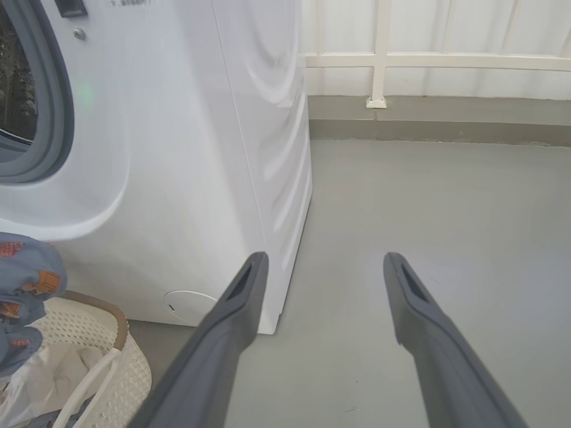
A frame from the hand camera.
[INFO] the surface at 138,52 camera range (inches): 8.4
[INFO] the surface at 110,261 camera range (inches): 16.0
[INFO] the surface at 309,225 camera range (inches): 26.9
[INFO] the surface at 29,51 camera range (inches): 9.8
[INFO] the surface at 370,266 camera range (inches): 22.3
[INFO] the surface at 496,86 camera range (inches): 38.0
